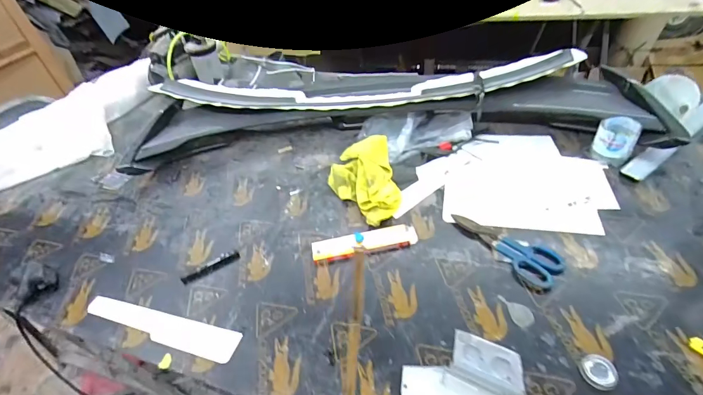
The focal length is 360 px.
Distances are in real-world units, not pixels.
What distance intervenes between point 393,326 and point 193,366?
1.251 ft

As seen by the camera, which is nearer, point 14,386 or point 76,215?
point 76,215

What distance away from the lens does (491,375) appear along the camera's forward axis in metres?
0.574

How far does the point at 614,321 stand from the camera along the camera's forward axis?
2.137 ft

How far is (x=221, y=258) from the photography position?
86.3cm

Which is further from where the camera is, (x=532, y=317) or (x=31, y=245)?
(x=31, y=245)

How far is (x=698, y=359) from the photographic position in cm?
58.7

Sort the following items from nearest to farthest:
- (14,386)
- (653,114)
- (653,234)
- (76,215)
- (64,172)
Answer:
(653,234), (653,114), (76,215), (64,172), (14,386)

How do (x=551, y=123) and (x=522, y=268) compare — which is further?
(x=551, y=123)

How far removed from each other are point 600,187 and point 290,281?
785mm

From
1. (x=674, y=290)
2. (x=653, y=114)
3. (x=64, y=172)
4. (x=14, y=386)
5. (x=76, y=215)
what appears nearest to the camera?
(x=674, y=290)

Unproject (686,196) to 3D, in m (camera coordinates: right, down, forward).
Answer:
(0.789, -0.003, 0.843)

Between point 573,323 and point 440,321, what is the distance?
0.783ft

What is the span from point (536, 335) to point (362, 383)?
325 millimetres

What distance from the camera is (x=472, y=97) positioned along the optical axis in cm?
104.5

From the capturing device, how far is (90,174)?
3.802 feet

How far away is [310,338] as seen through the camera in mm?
703

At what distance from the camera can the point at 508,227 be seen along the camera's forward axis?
33.14 inches

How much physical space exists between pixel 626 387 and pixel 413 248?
43.0cm

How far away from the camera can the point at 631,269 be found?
72.5 cm

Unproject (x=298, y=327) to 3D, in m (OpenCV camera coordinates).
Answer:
(-0.103, 0.255, 0.722)

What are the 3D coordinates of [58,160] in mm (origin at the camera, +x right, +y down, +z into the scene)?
(-963, -121, 1218)

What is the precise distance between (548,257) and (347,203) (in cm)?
48.1
